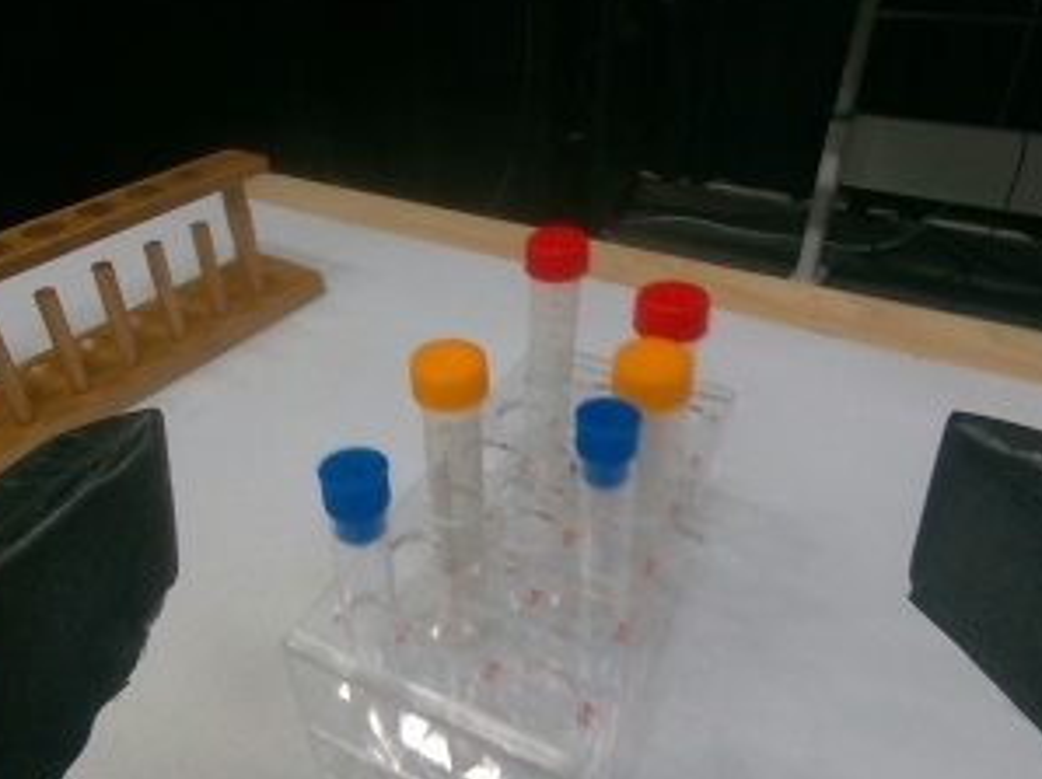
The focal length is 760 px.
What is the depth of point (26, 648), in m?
0.062
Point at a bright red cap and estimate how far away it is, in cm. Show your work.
Position in the image: (673, 302)
Opposite edges: (636, 304), (709, 316)
Apparent span = sqrt((709 - 636)^2 + (316 - 304)^2) = 74 px
Actual span: about 2.0 cm
Depth = focal length * actual span / apparent span = 760 * 2.0 / 74 = 20.5 cm
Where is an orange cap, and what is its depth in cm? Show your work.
Position in the image: (445, 368)
Opposite edges: (410, 375), (487, 375)
Apparent span = 487 - 410 = 77 px
Actual span: about 2.0 cm
Depth = focal length * actual span / apparent span = 760 * 2.0 / 77 = 19.7 cm
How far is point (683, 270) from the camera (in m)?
0.541
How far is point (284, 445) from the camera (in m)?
0.368
